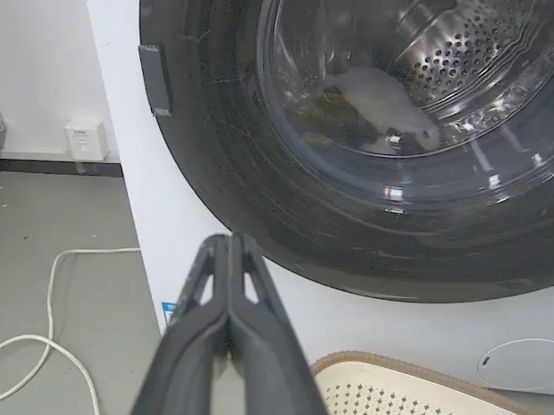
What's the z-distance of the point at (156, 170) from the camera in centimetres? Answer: 46.8
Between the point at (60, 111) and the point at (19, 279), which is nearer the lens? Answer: point at (19, 279)
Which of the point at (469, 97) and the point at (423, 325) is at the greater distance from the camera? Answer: point at (423, 325)
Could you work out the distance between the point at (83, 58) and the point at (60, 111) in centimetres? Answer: 17.0
